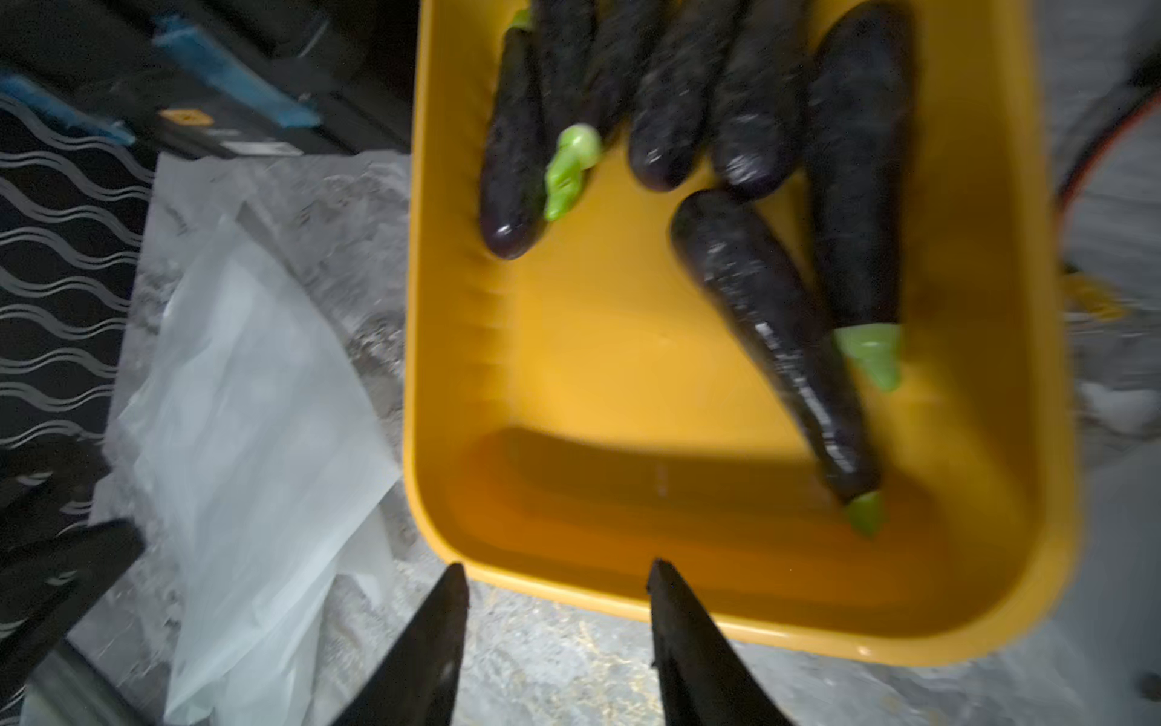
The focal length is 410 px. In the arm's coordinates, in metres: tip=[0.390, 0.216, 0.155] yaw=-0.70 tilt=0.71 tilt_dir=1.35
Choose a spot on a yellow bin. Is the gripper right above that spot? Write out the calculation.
Yellow bin: pixel (602, 444)
Spot straight below the gripper: (658, 494)
Offset right in the picture ≈ -0.031 m
Offset up in the picture ≈ 0.023 m
Picture right, in the arm's axes = (cos(yaw), sin(yaw)) = (cos(-0.70), sin(-0.70)) = (0.765, -0.644)
Picture up, in the arm's axes = (-sin(yaw), cos(yaw)) = (0.644, 0.765)
Move = offset right * picture right + offset up * picture up = -0.031 * (0.765, -0.644) + 0.023 * (0.644, 0.765) = (-0.009, 0.038) m
Target = tip + move = (0.390, 0.216) + (-0.009, 0.038) = (0.381, 0.254) m
Distance to move = sqrt((-0.009)^2 + 0.038^2) = 0.039 m
Lined up (within 0.02 m)? 0.039 >= 0.02, so no
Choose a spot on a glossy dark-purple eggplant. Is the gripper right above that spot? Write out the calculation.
Glossy dark-purple eggplant: pixel (517, 144)
Spot straight below the gripper: (658, 494)
Offset right in the picture ≈ -0.067 m
Offset up in the picture ≈ 0.182 m
Picture right, in the arm's axes = (cos(yaw), sin(yaw)) = (cos(-0.70), sin(-0.70)) = (0.765, -0.644)
Picture up, in the arm's axes = (-sin(yaw), cos(yaw)) = (0.644, 0.765)
Move = offset right * picture right + offset up * picture up = -0.067 * (0.765, -0.644) + 0.182 * (0.644, 0.765) = (0.066, 0.182) m
Target = tip + move = (0.390, 0.216) + (0.066, 0.182) = (0.456, 0.398) m
Distance to move = sqrt(0.066^2 + 0.182^2) = 0.194 m
Lined up (within 0.02 m)? 0.194 >= 0.02, so no
